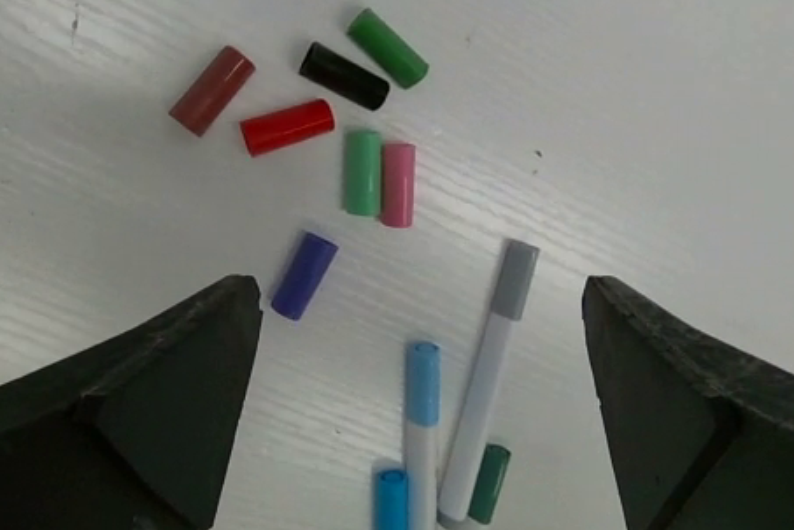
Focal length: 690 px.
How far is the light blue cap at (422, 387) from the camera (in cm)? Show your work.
Real span ≈ 3.2 cm
Opposite edges: (422, 343), (422, 425)
Span in pixels = 425 − 343 = 82 px
Distance from the camera = focal length × real span ÷ span in pixels = 690 × 3.2 ÷ 82 = 26.9 cm
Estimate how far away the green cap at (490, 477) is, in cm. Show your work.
Real span ≈ 3.3 cm
Opposite edges: (477, 522), (499, 447)
Span in pixels = √((499 − 477)² + (522 − 447)²) = 78 px
Distance from the camera = focal length × real span ÷ span in pixels = 690 × 3.3 ÷ 78 = 29.2 cm
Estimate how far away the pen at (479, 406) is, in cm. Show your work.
Real span ≈ 11.9 cm
Opposite edges: (447, 525), (524, 244)
Span in pixels = √((524 − 447)² + (525 − 244)²) = 291 px
Distance from the camera = focal length × real span ÷ span in pixels = 690 × 11.9 ÷ 291 = 28.2 cm
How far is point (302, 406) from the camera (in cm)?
25.7
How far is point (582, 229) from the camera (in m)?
0.29
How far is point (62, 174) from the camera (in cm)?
21.5
